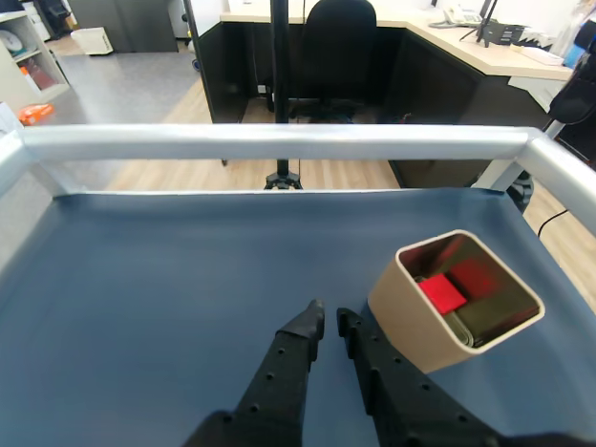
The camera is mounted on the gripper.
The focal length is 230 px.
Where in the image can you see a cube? <440, 294>
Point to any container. <405, 322>
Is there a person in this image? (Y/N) N
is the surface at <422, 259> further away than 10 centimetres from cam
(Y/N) Y
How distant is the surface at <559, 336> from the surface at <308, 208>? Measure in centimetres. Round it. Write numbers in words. twenty-five centimetres
